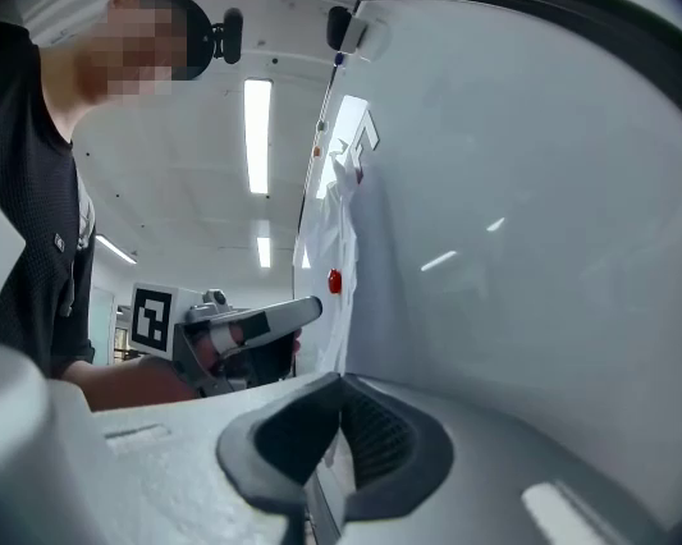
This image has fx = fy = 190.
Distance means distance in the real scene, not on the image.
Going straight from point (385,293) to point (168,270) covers 192 inches.
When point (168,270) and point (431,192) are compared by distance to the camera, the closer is point (431,192).
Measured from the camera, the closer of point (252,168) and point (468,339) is point (468,339).
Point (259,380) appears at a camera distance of 7 inches.
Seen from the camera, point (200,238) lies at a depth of 142 inches.
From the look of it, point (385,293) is 5 inches from the camera.
